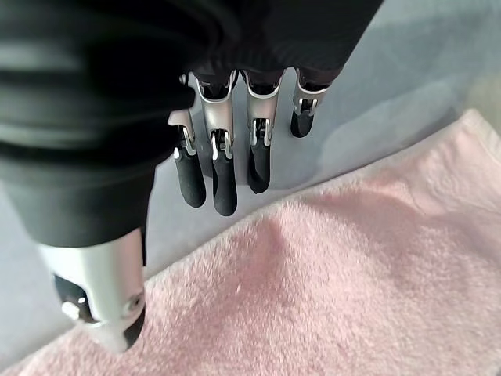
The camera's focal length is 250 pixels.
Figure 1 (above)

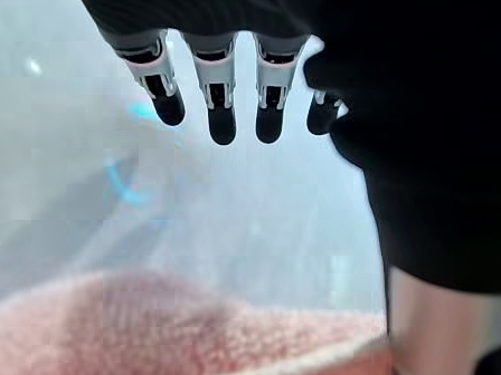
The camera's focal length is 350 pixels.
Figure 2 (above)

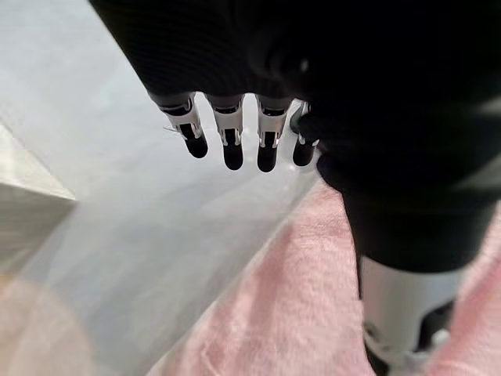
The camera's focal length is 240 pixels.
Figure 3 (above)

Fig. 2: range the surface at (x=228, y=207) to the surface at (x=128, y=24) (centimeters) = 17.1
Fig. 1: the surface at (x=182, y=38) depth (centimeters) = 5.3
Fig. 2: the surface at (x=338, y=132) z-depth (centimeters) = 6.6
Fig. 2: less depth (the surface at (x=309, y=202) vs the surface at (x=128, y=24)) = surface at (x=128, y=24)
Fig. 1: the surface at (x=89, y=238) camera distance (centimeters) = 6.2
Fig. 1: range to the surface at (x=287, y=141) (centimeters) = 18.4
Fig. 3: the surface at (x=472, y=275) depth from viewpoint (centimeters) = 19.1
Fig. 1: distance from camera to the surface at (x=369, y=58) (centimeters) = 20.3
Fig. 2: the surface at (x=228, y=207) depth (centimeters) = 25.0
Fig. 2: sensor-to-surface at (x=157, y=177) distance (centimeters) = 21.1
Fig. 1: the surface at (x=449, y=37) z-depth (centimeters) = 22.9
